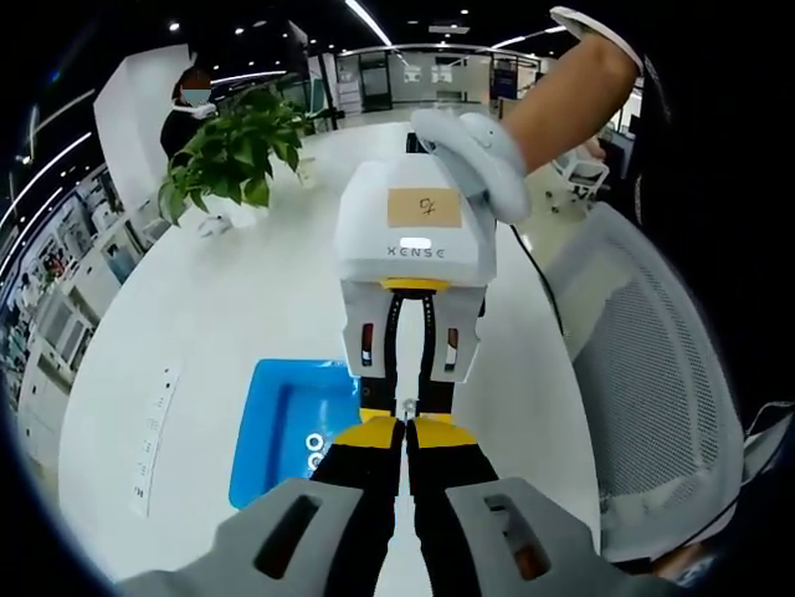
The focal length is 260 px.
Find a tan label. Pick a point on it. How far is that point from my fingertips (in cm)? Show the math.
Where the fingertips would meet: pixel (408, 421), depth ≈ 11.6 cm
Tan label: pixel (413, 208), depth ≈ 8.7 cm
Ahead = object depth − fingertip depth = 8.7 − 11.6 = -2.9 cm
Right of the fingertips ≈ 0.1 cm
Down from the fingertips ≈ -9.0 cm
Total distance = √(ahead² + right² + down²) = √((-2.9)² + 0.1² + (-9.0)²) = 9.5 cm
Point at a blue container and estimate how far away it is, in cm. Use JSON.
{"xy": [299, 398], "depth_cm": 27.1}
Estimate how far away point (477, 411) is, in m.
0.251
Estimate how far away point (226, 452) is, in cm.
22.1
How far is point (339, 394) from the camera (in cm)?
27.3
